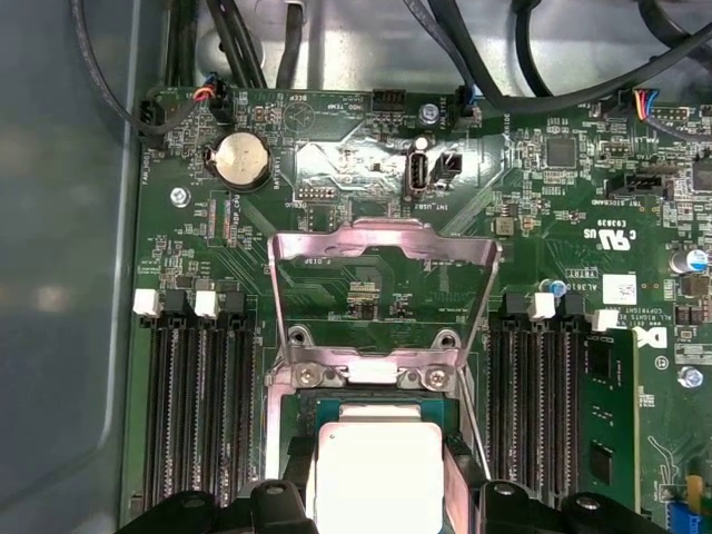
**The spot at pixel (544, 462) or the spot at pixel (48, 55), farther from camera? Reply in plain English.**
Probably the spot at pixel (544, 462).

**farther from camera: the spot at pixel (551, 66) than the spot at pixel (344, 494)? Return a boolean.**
true

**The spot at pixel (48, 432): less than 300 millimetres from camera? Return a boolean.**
true

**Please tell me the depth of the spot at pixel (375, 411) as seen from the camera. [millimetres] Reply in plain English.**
Looks like 153 millimetres.

